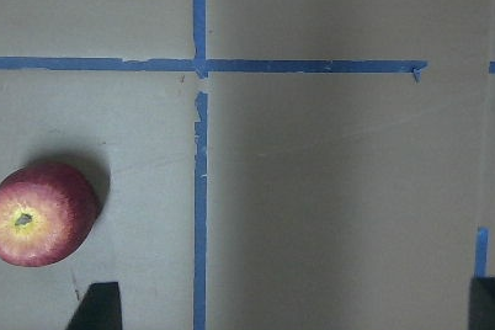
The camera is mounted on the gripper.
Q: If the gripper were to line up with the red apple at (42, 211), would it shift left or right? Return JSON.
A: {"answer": "left"}
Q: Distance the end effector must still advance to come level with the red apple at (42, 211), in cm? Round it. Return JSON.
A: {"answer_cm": 25}
